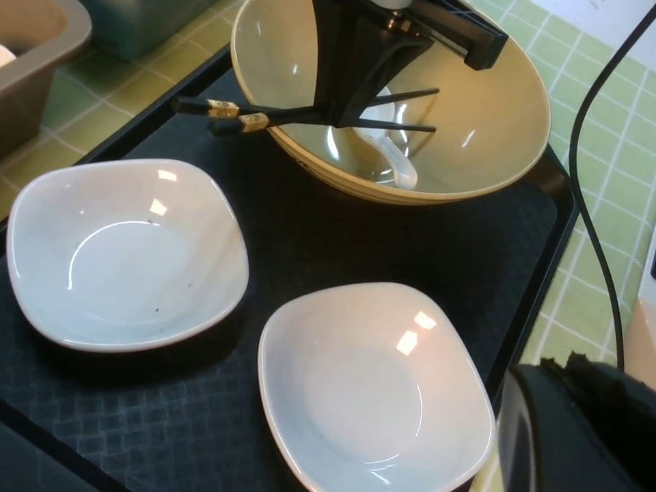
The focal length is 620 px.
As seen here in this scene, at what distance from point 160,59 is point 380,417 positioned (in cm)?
32.2

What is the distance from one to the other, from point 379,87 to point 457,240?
0.143 m

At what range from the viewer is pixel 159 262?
369mm

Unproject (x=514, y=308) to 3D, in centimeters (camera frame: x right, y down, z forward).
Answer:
(12.7, 4.3, 42.2)

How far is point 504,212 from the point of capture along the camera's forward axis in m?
0.473

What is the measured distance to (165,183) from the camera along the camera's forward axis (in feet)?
1.243

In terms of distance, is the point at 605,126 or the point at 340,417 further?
the point at 605,126

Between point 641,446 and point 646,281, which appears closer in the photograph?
point 641,446

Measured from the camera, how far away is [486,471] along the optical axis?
0.353m

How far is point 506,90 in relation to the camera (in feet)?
1.457

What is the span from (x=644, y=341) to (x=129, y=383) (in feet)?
1.168

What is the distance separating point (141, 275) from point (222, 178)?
0.319 ft

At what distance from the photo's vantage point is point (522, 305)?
425mm

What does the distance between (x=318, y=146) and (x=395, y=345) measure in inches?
6.53

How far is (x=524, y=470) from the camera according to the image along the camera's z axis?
0.100 meters

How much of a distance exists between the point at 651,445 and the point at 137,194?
0.336 meters

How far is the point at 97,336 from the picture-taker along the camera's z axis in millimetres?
325

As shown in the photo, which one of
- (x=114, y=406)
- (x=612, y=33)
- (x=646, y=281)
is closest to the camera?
(x=114, y=406)

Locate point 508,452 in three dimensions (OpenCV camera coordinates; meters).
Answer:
(0.033, 0.037, 0.111)

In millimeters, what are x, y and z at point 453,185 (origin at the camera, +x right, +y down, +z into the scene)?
(87, -42, 429)

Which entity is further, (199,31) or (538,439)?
(199,31)

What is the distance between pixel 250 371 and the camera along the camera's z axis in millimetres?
351

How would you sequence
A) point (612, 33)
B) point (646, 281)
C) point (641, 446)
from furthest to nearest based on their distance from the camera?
point (612, 33), point (646, 281), point (641, 446)
